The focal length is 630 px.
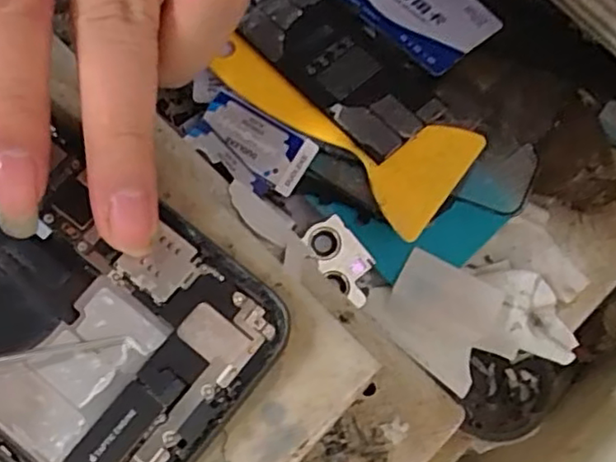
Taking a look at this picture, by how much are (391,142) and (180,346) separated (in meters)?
0.169

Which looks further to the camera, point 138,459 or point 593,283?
point 593,283

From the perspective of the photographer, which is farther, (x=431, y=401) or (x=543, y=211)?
(x=543, y=211)

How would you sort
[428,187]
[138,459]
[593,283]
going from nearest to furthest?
[138,459]
[428,187]
[593,283]

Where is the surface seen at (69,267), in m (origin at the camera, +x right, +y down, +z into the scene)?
(-0.062, 0.009, 0.156)

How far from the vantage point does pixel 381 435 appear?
0.695 ft

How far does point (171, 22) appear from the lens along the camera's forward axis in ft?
0.523

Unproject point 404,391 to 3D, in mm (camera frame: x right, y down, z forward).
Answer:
(32, 56, 220)

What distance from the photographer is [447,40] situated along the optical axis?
12.61 inches

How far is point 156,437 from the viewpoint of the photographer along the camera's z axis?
0.143m

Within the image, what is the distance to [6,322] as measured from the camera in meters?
0.150

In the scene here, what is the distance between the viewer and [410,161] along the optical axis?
0.959 ft

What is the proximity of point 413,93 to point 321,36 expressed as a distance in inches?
1.97

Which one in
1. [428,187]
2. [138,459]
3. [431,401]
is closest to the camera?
[138,459]

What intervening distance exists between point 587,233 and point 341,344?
0.214m

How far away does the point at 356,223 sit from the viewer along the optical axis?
0.305 meters

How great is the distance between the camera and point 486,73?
319 millimetres

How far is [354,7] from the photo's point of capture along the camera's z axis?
32.1 centimetres

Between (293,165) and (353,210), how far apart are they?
0.035 m

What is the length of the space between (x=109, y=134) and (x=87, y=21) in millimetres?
27

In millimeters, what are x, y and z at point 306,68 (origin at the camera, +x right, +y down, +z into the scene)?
(-3, -73, 304)

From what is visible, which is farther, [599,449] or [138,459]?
[599,449]

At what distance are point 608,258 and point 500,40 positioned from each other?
0.388 ft
